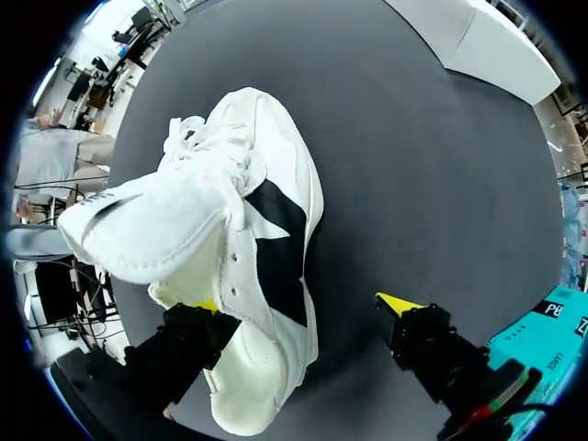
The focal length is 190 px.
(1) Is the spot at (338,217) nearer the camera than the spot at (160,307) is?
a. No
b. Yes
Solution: b
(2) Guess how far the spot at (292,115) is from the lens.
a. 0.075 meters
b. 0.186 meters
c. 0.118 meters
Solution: b
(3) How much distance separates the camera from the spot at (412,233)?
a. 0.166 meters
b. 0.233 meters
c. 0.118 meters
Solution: a
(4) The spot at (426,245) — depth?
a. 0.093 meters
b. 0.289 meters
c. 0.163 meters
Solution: c
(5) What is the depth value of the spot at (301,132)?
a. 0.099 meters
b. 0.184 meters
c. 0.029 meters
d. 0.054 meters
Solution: b
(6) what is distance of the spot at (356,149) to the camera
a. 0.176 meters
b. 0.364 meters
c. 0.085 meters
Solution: a
